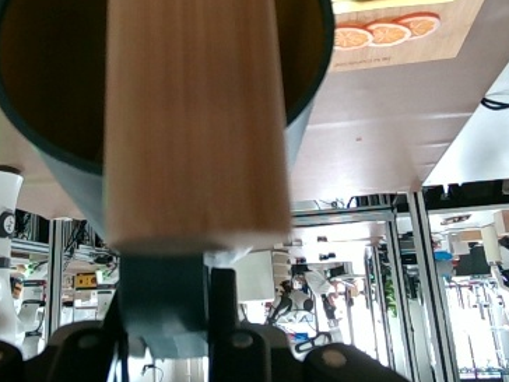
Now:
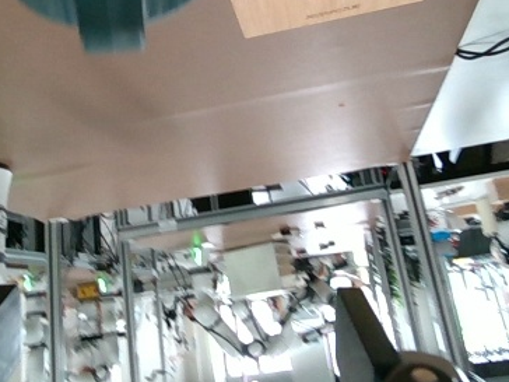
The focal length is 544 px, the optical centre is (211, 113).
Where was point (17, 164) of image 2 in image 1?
[28, 170]
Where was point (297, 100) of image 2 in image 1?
[314, 132]
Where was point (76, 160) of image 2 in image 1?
hidden
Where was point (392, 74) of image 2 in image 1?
[413, 116]
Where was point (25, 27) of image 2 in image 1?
hidden
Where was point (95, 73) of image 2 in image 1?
hidden
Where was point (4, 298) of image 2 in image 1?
on the gripper
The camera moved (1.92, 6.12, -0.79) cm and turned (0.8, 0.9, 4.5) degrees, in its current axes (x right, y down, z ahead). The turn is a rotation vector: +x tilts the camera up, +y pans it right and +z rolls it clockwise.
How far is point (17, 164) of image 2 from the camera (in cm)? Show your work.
In image 1: (28, 170)
Lens distortion: small
With the camera's turn undone = (28, 170) rotated by (-0.8, -0.9, -4.5) degrees = (23, 193)
Disparity in y = 193 - 164 = 29 px
Pixels from centre = 193 - 113 = 80 px
Depth = (focal length * move down - pixels from centre * move ahead) / disparity = (544 * 6.12 - 80 * (-0.79)) / 29 = (3329.28 - (-63.2)) / 29 = 3392.48 / 29 = 117.0 cm
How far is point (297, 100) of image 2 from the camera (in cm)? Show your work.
In image 1: (314, 132)
Lens distortion: small
With the camera's turn undone = (314, 132) rotated by (-0.8, -0.9, -4.5) degrees = (307, 132)
Disparity in y = 132 - 100 = 32 px
Pixels from centre = 132 - 113 = 19 px
Depth = (focal length * move down - pixels from centre * move ahead) / disparity = (544 * 6.12 - 19 * (-0.79)) / 32 = (3329.28 - (-15.01)) / 32 = 3344.29 / 32 = 104.5 cm
